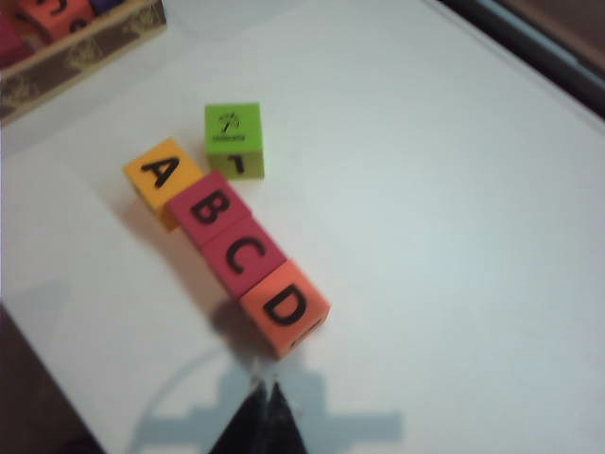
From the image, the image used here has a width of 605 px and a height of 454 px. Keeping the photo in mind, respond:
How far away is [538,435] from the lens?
346 mm

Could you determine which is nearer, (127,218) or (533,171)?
(127,218)

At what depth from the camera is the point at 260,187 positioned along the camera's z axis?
1.383 feet

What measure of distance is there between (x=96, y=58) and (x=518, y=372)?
0.512m

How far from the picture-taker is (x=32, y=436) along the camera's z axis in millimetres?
1003

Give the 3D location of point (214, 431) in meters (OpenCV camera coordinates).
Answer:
(-0.073, 0.160, 0.335)

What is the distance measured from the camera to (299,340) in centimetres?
35.1

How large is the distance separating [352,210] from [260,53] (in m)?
0.216

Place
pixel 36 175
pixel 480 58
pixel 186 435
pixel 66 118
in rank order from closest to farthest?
pixel 186 435 → pixel 36 175 → pixel 66 118 → pixel 480 58

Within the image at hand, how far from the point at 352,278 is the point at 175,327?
159 millimetres

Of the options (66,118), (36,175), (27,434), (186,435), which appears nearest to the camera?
(186,435)

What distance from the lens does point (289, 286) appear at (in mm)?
332

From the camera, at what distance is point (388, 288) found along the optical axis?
388 mm

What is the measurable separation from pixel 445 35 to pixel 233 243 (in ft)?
1.208

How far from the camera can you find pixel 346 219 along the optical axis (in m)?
0.413

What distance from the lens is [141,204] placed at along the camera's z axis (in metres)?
0.408

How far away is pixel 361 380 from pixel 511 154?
0.280m

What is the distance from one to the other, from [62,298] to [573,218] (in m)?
0.478

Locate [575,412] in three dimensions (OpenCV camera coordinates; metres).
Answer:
(0.220, 0.154, 0.354)

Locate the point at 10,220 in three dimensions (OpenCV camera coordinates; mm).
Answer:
(-272, -4, 395)

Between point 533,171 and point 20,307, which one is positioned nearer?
point 20,307

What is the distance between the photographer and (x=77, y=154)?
0.426 meters
